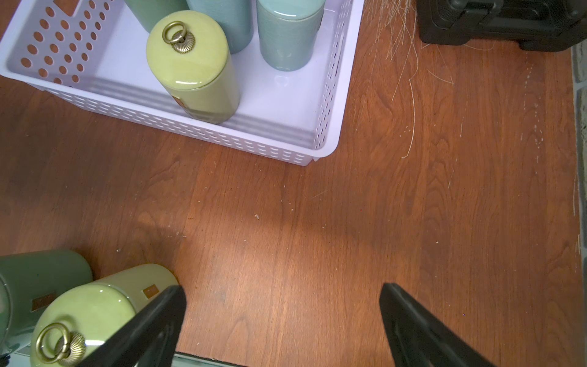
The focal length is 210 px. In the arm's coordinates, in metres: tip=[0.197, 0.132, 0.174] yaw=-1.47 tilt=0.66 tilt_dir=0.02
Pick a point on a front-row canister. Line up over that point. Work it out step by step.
Front-row canister: at (190, 64)
Where the gripper would land: (277, 252)
Error right in the image ≈ -0.085 m
Error up in the image ≈ 0.167 m
Image right, in the arm's axes = (cos(yaw), sin(yaw)) = (cos(-1.47), sin(-1.47)) = (0.101, -0.995)
Image up, in the arm's axes = (-sin(yaw), cos(yaw)) = (0.995, 0.101)
Move = error right × image right + error up × image up = -0.085 × (0.101, -0.995) + 0.167 × (0.995, 0.101) = (0.158, 0.101) m
Goal = tip + move = (0.197, 0.132) + (0.158, 0.101) = (0.355, 0.233) m
Length of the move = √(0.158² + 0.101²) = 0.188 m
Lined up before the move (within 0.02 m)? 0.188 ≥ 0.02, so no
